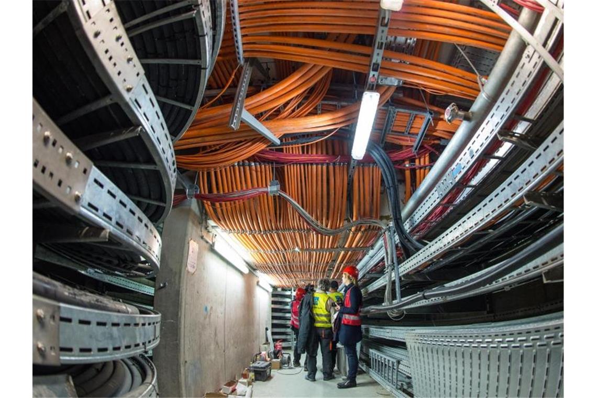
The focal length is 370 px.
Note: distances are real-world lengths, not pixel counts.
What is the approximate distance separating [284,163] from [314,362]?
2665 mm

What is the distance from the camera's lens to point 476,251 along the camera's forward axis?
229 cm

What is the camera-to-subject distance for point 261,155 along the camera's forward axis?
308 centimetres

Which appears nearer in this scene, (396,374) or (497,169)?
(497,169)

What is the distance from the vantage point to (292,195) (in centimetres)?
330

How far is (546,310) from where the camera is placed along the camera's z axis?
85.9 inches

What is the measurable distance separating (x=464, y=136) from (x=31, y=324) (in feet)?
6.09

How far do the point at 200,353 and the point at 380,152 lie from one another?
2437mm

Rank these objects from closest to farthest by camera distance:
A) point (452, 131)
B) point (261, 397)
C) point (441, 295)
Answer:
point (441, 295) → point (452, 131) → point (261, 397)

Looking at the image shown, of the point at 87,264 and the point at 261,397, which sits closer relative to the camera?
the point at 87,264

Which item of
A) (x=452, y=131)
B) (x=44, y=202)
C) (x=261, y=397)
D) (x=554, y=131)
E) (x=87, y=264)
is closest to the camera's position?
(x=44, y=202)

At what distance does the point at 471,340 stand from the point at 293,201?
1.77m

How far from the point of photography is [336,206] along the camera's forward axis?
11.3 feet

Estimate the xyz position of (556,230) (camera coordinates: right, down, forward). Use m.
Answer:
(0.73, 0.09, 1.04)

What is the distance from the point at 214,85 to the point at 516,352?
2.33m

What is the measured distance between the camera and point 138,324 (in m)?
1.08

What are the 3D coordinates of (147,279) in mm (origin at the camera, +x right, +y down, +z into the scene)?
(-1347, 719, 3273)

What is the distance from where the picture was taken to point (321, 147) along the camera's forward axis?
128 inches

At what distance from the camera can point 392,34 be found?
1.87m

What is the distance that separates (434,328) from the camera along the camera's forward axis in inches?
93.1

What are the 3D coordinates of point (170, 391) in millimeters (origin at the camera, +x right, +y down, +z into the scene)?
(-992, 1501, 2848)

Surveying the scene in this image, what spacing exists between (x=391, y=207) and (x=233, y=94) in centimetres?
149

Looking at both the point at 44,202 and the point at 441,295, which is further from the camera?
the point at 441,295
